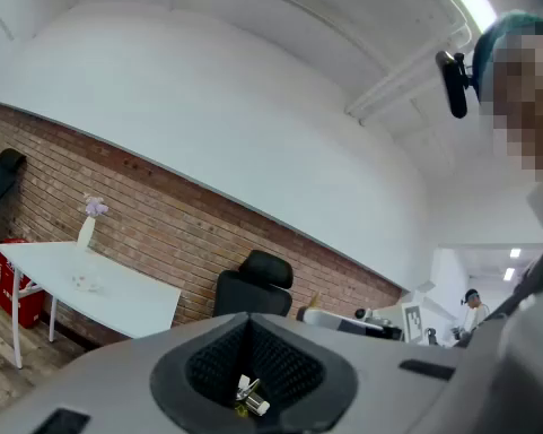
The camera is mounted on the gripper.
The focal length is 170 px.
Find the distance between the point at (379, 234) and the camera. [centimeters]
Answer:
Around 161.6 centimeters.
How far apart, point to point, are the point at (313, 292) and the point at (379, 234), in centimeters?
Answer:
It comes to 90.8 centimeters.
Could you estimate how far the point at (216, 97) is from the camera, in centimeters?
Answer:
The camera is 106.0 centimeters from the point at (216, 97).
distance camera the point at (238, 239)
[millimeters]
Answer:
It's 1164 millimeters away.
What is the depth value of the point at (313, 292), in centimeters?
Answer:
137.5 centimeters or so.
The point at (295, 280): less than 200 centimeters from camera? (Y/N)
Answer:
Y
